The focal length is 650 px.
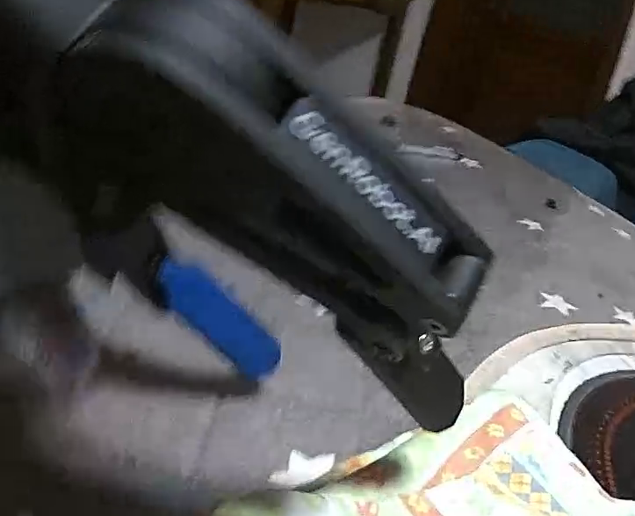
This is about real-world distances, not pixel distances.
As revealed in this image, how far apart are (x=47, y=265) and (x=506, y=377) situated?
0.237 meters

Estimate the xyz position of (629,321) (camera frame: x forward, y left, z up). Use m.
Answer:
(0.405, -0.210, -0.034)

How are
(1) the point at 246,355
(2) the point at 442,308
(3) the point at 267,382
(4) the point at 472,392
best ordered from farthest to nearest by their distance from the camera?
1. (4) the point at 472,392
2. (3) the point at 267,382
3. (1) the point at 246,355
4. (2) the point at 442,308

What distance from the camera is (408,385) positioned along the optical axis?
0.529ft

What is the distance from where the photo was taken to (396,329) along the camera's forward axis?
13.9 cm

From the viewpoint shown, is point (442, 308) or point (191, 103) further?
point (442, 308)

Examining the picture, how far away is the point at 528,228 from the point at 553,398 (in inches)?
9.19

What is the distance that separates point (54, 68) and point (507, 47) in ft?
8.608

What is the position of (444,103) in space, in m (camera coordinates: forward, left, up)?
(2.714, -0.536, 0.673)

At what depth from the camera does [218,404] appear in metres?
0.238

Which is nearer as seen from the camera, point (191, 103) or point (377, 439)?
point (191, 103)

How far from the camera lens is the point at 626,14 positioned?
2037 mm

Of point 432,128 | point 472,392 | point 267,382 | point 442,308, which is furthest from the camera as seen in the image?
point 432,128

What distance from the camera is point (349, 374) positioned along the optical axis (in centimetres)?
27.5

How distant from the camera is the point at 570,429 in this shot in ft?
0.939

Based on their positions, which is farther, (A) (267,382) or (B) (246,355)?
(A) (267,382)

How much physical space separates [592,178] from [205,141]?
1509mm

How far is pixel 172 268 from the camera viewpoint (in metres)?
0.208

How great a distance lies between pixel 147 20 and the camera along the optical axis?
0.098 m

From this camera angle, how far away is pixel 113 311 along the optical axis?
0.915 ft

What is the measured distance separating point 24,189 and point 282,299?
20.0 cm

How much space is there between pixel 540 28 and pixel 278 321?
240.8 centimetres

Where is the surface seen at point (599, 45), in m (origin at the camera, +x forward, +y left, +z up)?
(2.179, -1.024, 0.829)
